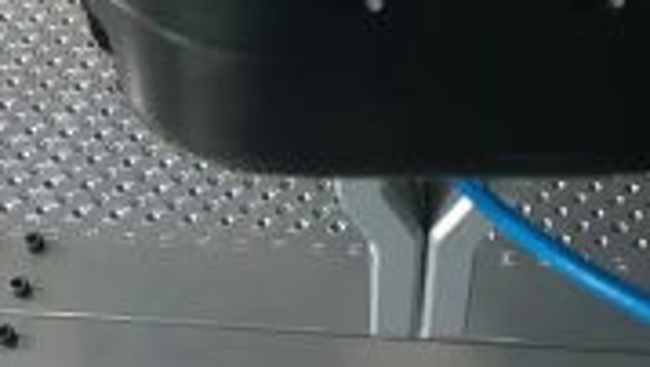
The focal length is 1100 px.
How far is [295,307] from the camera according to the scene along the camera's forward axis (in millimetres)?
550

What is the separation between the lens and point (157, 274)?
56.3 cm

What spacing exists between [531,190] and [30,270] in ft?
0.888

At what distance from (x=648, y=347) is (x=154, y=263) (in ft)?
0.825

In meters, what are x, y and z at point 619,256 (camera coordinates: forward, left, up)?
(0.575, -0.154, -0.038)

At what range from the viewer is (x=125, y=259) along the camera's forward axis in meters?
0.571

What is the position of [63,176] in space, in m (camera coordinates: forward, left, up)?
(0.613, 0.144, 0.004)

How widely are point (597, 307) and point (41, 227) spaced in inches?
11.48

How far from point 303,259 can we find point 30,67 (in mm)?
225

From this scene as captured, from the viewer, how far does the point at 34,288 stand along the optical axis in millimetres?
556

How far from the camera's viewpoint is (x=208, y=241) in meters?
0.579

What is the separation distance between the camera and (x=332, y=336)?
537mm

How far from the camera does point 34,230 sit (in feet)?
1.915

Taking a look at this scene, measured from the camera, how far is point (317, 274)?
56.4 centimetres

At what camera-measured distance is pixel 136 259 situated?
571 millimetres

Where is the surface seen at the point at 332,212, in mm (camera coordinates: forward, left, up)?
(595, -4, -16)
